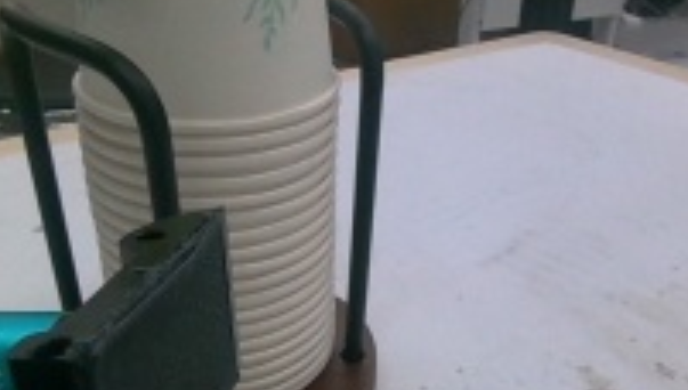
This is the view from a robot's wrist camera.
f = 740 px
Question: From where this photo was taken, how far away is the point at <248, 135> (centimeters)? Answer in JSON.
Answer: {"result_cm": 19.3}

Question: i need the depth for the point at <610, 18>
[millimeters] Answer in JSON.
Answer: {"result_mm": 2784}

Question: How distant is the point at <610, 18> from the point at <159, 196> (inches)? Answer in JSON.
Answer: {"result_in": 114.1}

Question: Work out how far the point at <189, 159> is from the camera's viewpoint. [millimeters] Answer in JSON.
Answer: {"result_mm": 191}

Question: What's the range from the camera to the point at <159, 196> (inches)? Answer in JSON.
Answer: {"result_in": 7.0}

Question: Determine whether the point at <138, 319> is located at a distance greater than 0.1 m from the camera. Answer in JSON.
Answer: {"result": false}

